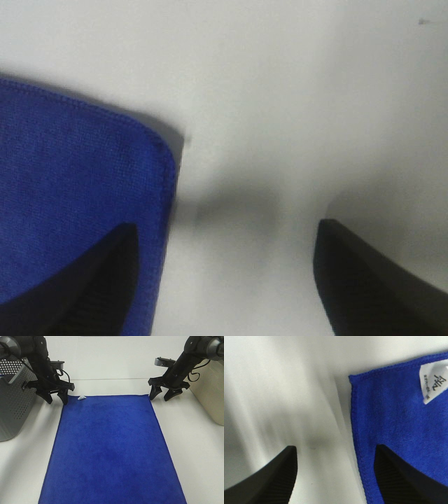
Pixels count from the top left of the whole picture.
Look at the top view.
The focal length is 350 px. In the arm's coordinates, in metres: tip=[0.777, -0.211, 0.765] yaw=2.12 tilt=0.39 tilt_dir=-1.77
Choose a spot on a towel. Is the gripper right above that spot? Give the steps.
Towel: pixel (70, 196)
Going straight down, the gripper lands at: (234, 234)
Error right in the picture ~ -0.070 m
Error up in the picture ~ 0.011 m
Picture right, in the arm's axes = (cos(yaw), sin(yaw)) = (cos(2.12), sin(2.12)) = (-0.522, 0.853)
Picture up, in the arm's axes = (-sin(yaw), cos(yaw)) = (-0.853, -0.522)
Move = error right * picture right + error up * picture up = -0.070 * (-0.522, 0.853) + 0.011 * (-0.853, -0.522) = (0.027, -0.065) m
New position = tip + move = (0.777, -0.211) + (0.027, -0.065) = (0.804, -0.276) m
Length of the move = sqrt(0.027**2 + (-0.065)**2) = 0.070 m
Lined up (within 0.02 m)? 0.070 >= 0.02, so no
